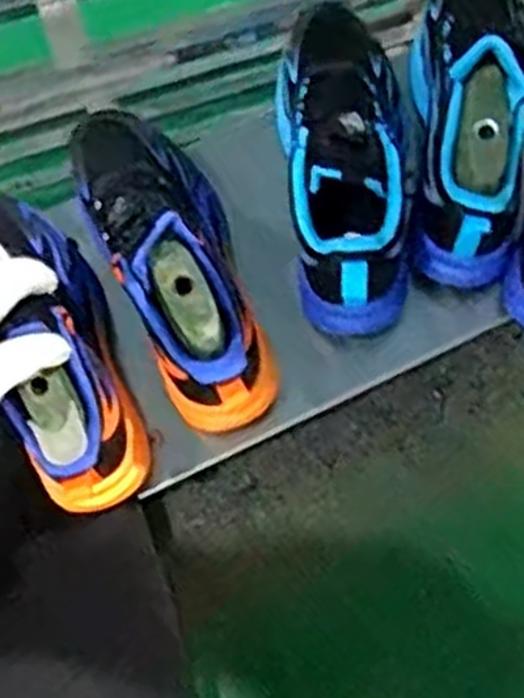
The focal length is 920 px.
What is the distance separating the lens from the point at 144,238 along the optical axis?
578 millimetres

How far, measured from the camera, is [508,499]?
0.675 m

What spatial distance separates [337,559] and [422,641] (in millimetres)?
87

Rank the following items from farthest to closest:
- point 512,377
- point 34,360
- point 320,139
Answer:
point 512,377 > point 320,139 > point 34,360

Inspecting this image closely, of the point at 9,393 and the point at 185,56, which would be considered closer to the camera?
the point at 9,393

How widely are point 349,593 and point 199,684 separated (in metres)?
0.126

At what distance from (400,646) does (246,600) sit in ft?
0.388

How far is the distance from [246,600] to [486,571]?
0.181m

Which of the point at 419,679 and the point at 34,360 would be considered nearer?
the point at 34,360

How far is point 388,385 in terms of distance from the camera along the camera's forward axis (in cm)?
69.9

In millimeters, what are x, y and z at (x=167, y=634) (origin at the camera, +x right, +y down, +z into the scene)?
(-68, 204, 644)

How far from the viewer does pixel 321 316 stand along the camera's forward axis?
2.205 feet

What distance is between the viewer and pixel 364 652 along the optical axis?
2.133 feet

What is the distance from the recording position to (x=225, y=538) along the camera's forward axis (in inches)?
26.50

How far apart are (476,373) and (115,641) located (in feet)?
1.091

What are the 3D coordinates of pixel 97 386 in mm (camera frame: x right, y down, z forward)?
(-108, 26, 619)

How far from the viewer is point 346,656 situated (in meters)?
0.649

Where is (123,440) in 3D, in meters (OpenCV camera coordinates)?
(-0.094, 0.063, 0.634)

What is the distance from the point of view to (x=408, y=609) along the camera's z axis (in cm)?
65.8

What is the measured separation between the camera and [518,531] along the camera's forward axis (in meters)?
0.668

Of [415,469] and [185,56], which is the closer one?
[415,469]

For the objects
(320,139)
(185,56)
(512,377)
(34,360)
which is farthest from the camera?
(185,56)

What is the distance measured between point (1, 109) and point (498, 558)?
626 millimetres
